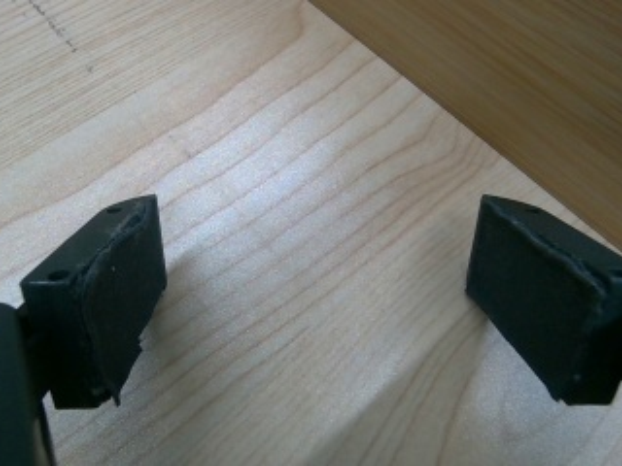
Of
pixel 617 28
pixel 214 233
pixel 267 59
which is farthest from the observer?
pixel 267 59

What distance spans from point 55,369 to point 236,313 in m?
0.041

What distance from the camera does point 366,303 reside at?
101mm

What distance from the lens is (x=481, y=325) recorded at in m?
0.100

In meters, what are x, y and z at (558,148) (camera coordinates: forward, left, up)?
(0.105, -0.060, 0.021)

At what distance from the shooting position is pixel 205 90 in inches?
4.93

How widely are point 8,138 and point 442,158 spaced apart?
0.400ft

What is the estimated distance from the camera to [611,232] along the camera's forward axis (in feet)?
0.354

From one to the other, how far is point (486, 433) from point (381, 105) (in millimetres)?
89

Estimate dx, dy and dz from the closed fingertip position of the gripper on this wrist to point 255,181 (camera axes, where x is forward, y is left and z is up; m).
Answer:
(0.001, 0.019, 0.016)

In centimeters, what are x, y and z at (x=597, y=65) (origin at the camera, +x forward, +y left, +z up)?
(8.7, -5.8, 3.4)

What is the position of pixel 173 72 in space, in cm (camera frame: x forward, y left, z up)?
(12.7, 4.2, 4.9)

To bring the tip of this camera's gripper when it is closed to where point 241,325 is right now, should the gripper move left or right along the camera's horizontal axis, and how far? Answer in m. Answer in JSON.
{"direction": "left", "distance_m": 0.020}

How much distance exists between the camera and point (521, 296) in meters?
0.080

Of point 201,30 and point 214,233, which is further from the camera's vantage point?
point 201,30

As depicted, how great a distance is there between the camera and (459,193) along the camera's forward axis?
0.115 metres

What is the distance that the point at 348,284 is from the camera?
10.3 centimetres

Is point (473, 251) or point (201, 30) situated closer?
point (473, 251)

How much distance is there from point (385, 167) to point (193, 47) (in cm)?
7.3

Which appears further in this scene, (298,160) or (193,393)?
(298,160)

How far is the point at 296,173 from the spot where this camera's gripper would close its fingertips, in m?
0.020

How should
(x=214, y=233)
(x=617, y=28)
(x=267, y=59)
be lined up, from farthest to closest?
(x=267, y=59) > (x=214, y=233) > (x=617, y=28)

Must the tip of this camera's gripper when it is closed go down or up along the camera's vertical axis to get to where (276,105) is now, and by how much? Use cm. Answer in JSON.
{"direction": "up", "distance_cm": 4.0}

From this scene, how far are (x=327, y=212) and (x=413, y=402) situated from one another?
49 millimetres

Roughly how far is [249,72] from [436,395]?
0.338 ft

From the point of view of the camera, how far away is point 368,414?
9.1 centimetres

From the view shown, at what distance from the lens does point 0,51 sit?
0.127 m
